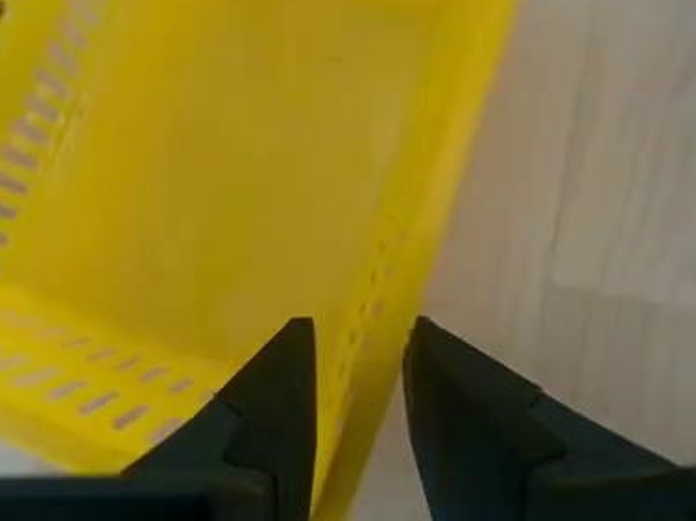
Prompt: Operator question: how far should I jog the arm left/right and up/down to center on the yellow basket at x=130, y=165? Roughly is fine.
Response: left: 6 centimetres; up: 2 centimetres

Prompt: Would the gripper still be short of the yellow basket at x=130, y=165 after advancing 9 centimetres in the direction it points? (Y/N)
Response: N

